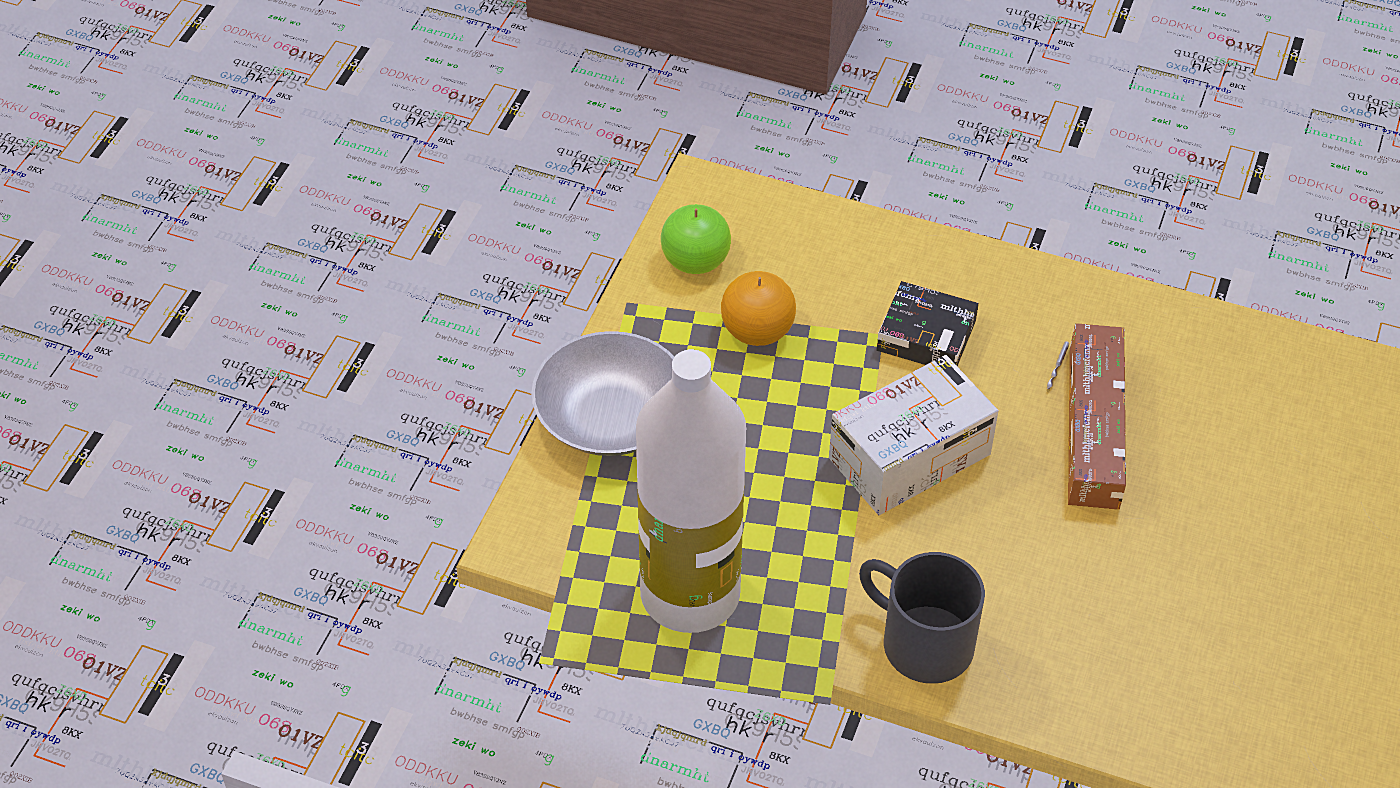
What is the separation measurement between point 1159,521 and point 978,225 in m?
1.433

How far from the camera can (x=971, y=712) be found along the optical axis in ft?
6.181

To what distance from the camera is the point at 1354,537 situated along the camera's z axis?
6.562 feet

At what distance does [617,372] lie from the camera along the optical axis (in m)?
2.104

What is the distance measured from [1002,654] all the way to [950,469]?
192mm

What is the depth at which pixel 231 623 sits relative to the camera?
2936 mm

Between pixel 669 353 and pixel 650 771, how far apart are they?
0.883 m

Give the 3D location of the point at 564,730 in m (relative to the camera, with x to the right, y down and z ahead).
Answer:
(-0.172, 0.428, 2.838)

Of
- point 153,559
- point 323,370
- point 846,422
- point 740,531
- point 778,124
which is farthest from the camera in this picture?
point 778,124

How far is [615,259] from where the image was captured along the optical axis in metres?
3.346

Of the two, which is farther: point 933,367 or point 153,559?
point 153,559

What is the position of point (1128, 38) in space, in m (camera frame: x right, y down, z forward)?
(0.703, -0.583, 3.660)

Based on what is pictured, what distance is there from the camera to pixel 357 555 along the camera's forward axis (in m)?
3.005

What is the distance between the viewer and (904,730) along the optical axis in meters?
2.841

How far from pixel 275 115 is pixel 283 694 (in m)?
1.071

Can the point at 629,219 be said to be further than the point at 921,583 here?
Yes

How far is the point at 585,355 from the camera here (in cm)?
210.0
